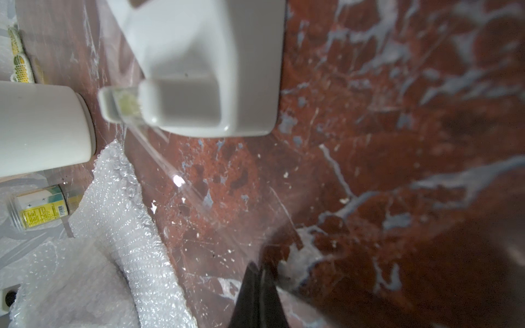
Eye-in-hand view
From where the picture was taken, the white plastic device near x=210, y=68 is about 5cm away.
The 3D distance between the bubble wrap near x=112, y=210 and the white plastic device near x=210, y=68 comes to 25cm.
